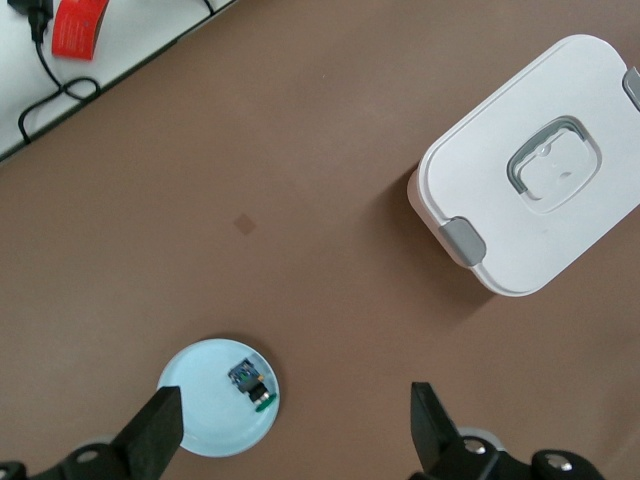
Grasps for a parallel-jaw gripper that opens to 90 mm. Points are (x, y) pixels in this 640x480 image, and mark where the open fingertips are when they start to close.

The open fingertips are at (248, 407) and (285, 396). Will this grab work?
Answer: Yes

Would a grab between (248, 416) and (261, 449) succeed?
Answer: Yes

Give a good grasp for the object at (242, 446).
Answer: [[243, 398], [282, 411]]

